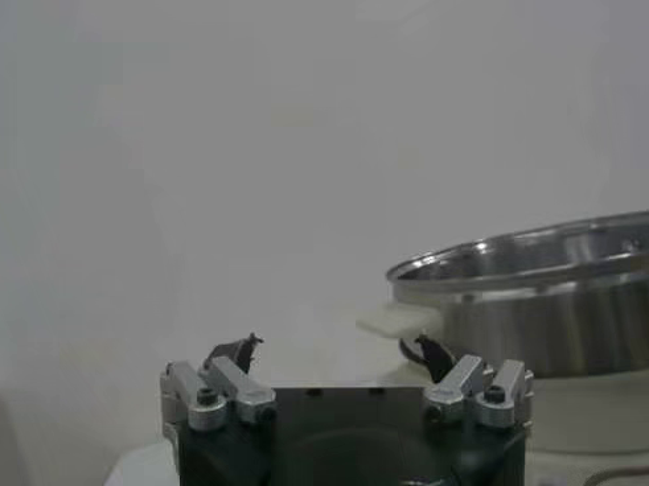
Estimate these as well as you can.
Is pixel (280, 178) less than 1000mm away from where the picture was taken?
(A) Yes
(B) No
A

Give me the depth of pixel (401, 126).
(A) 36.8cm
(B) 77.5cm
B

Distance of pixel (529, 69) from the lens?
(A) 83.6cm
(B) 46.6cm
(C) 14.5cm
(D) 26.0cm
A

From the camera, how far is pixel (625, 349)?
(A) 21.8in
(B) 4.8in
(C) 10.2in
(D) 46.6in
C

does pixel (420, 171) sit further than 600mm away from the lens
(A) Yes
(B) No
A

